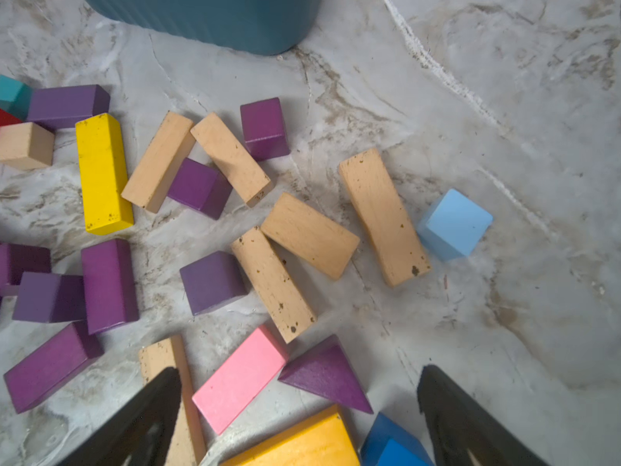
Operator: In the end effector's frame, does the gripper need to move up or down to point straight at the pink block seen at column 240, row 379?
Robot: down
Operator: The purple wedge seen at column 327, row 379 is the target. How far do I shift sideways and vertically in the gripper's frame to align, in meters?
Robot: right: 0.014, down: 0.051
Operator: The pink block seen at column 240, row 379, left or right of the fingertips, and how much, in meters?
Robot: left: 0.040
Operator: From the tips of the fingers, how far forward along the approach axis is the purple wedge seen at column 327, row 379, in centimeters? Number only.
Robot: 3.7
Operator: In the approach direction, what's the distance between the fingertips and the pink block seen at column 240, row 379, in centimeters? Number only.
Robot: 4.7
